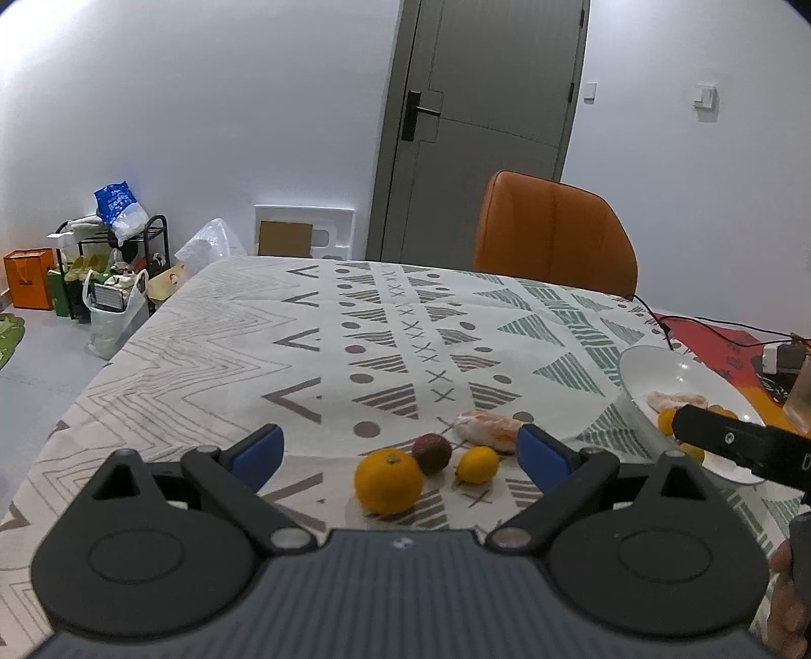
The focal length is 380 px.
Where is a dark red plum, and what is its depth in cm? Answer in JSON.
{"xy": [431, 453], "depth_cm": 22.4}
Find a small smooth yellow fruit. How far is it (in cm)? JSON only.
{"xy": [477, 465], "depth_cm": 22.2}
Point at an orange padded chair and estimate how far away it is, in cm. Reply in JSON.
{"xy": [555, 233], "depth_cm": 82.6}
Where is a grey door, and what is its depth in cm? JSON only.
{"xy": [481, 126], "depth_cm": 148.4}
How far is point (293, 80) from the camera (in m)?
1.28
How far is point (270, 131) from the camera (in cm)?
139.1
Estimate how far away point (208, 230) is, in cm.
139.7
